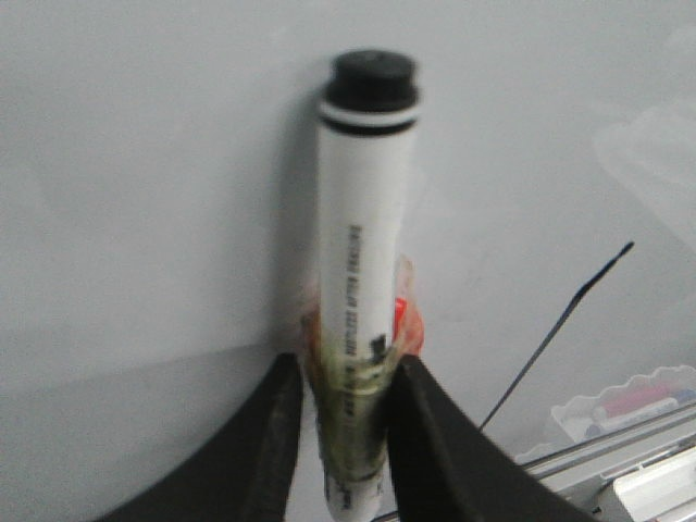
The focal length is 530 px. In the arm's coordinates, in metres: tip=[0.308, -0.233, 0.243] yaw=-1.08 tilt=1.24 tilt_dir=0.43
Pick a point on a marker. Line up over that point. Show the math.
Marker: at (368, 108)
Spot straight below the gripper: (346, 391)
Offset right in the image ~ -0.012 m, ignoring height (the point only appears right of the landing spot because of the viewpoint)
Offset up in the image ~ 0.005 m
Image right, in the arm's axes = (cos(yaw), sin(yaw)) = (cos(-1.08), sin(-1.08)) = (0.471, -0.882)
Image up, in the arm's axes = (-sin(yaw), cos(yaw)) = (0.882, 0.471)
Move = offset right * image right + offset up * image up = -0.012 * (0.471, -0.882) + 0.005 * (0.882, 0.471) = (-0.001, 0.013) m
Goal = tip + move = (0.308, -0.233) + (-0.001, 0.013) = (0.307, -0.220) m
Length of the move = sqrt((-0.001)**2 + 0.013**2) = 0.013 m
Lined up before the move (within 0.02 m)? 0.013 < 0.02, so yes
